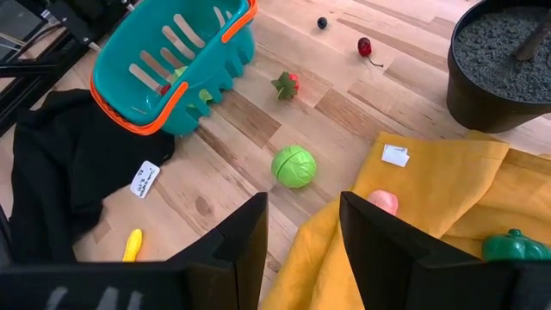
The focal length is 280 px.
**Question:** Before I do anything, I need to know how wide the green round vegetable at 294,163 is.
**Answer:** 4.8 cm

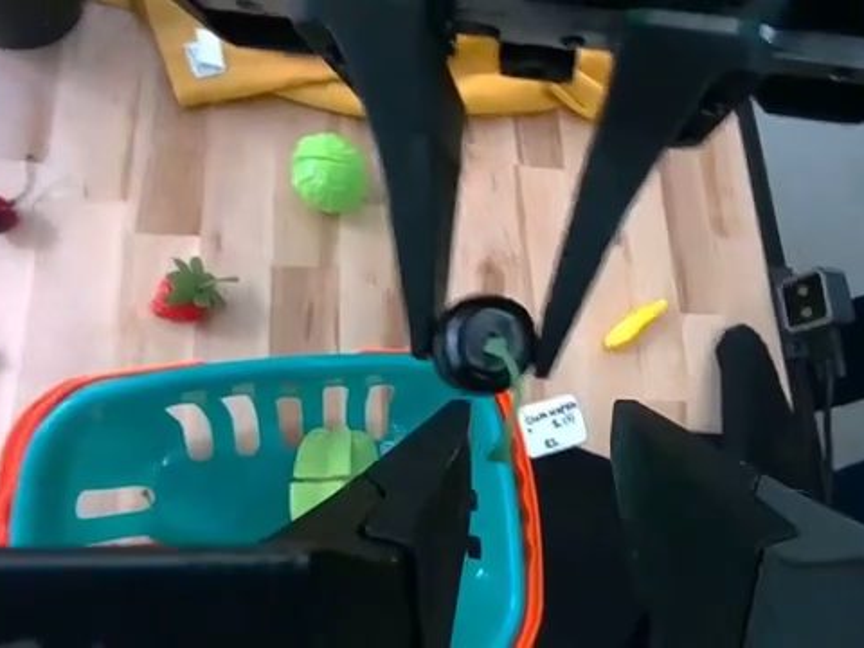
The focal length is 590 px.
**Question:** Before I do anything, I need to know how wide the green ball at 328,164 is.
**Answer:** 4.8 cm

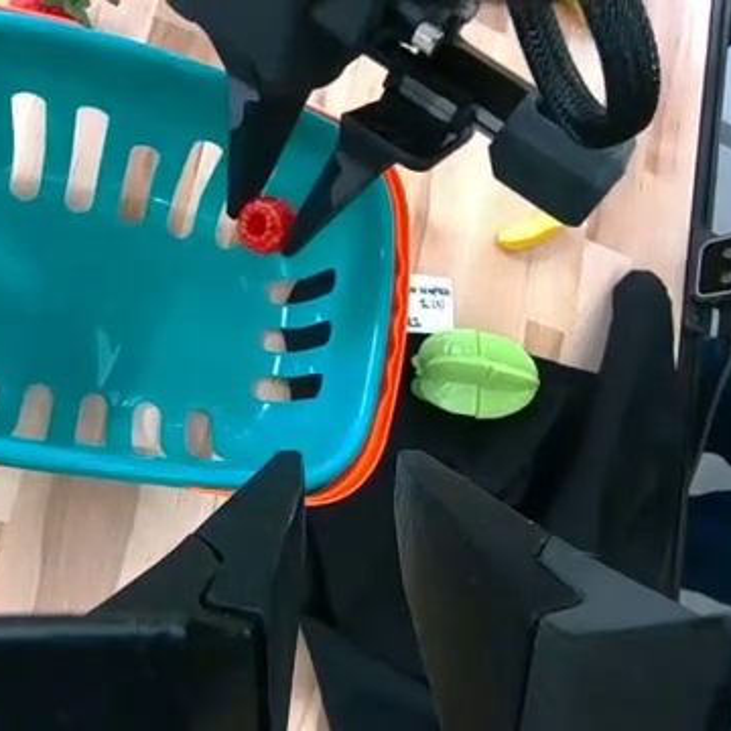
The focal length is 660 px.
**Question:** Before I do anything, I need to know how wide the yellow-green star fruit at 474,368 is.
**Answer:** 4.8 cm

